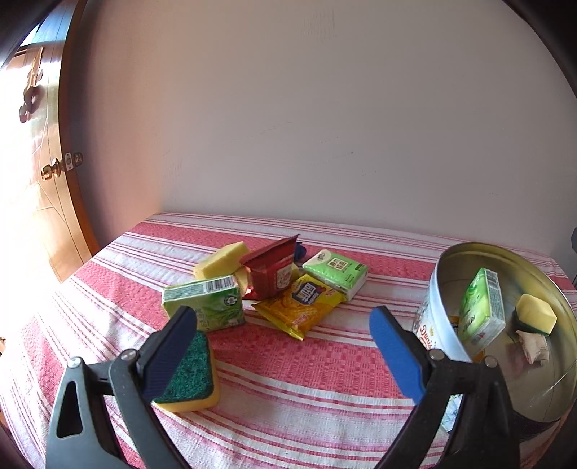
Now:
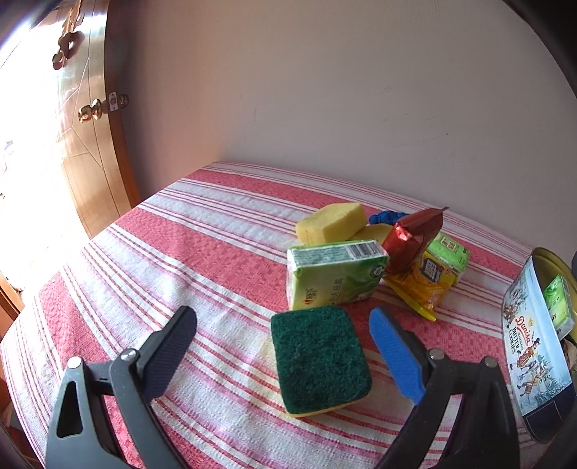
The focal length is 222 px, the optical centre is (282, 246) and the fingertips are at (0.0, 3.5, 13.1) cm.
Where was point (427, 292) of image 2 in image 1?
[294, 315]
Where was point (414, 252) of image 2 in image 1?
[266, 281]
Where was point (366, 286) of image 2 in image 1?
[229, 313]
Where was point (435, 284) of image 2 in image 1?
[306, 306]
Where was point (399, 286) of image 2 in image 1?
[267, 312]
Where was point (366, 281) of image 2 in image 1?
[225, 309]
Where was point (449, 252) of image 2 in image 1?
[335, 272]
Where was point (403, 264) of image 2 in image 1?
[265, 292]
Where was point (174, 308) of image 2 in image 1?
[106, 336]
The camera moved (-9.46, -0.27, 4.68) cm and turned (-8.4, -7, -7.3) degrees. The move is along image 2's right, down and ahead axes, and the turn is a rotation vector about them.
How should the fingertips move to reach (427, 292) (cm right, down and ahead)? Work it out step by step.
Same point in image 1: (294, 315)
Lens distortion: too large to triangulate
Depth ≈ 16.1 cm
Right of the camera ≈ 12.7 cm
Down from the camera ≈ 4.0 cm
From the fingertips = (right, down, depth) - fingertips = (12.7, 4.0, 16.1) - (0.0, 3.5, 13.1) = (12.7, 0.5, 3.0) cm
Between the fingers? no
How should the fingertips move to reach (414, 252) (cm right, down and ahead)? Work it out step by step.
Same point in image 1: (266, 281)
Lens distortion: too large to triangulate
Depth ≈ 15.6 cm
Right of the camera ≈ 10.7 cm
Down from the camera ≈ 0.4 cm
From the fingertips = (right, down, depth) - fingertips = (10.7, 0.4, 15.6) - (0.0, 3.5, 13.1) = (10.7, -3.1, 2.5) cm
Between the fingers? no
